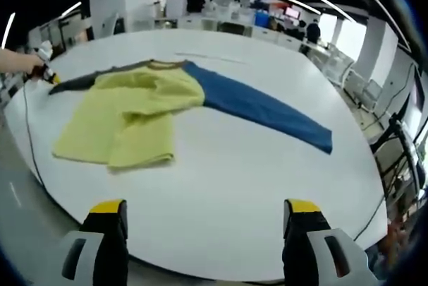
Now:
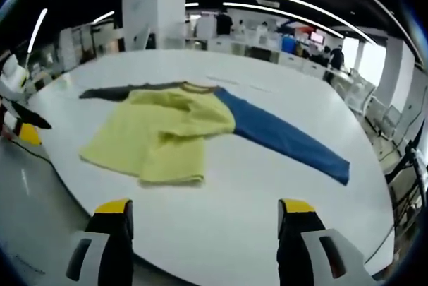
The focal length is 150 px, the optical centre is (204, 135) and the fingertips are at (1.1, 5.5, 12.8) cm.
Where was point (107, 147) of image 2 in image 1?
[76, 138]
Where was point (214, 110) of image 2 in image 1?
[181, 84]
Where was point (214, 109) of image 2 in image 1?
[182, 83]
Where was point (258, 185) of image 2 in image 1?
[234, 158]
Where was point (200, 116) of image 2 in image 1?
[167, 91]
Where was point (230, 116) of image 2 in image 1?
[198, 88]
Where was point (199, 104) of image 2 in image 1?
[166, 80]
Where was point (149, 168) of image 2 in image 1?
[116, 153]
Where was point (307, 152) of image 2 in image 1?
[284, 121]
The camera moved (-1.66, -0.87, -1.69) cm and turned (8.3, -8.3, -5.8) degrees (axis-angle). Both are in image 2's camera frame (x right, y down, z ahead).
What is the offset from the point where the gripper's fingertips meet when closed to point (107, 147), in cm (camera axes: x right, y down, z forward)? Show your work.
Match in image 1: (76, 138)
Lens distortion: too large to triangulate
Depth: about 26.4 cm
Right of the camera: about -20.2 cm
Down from the camera: about 2.4 cm
From the fingertips = (right, down, depth) - fingertips = (-20.2, 2.4, 26.4) - (1.1, 5.5, 12.8) = (-21.3, -3.1, 13.6) cm
If I closed now, would that point be between the fingertips? no
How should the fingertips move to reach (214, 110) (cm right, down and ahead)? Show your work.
Match in image 1: (181, 84)
Lens distortion: small
Without the rotation = (181, 84) rotated by (-8.3, 8.3, 5.8) degrees = (207, 107)
Disparity in x = 207 - 214 = -7 px, too small to triangulate
Depth: about 34.1 cm
Right of the camera: about 2.1 cm
Down from the camera: about -5.8 cm
From the fingertips = (right, down, depth) - fingertips = (2.1, -5.8, 34.1) - (1.1, 5.5, 12.8) = (1.0, -11.3, 21.3) cm
If I closed now, would that point be between the fingertips? no
